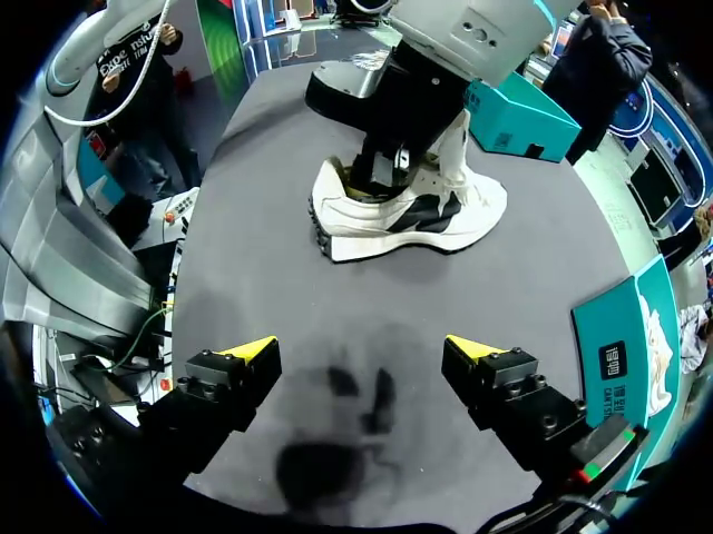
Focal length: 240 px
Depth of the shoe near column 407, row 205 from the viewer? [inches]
Around 9.8 inches

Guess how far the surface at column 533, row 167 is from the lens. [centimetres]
Around 42.9 centimetres

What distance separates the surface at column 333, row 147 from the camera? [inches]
Around 16.7 inches

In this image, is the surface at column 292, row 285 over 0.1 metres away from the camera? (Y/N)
Y

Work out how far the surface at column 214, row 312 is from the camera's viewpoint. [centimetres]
Around 27.3 centimetres

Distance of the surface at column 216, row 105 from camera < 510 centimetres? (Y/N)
Y

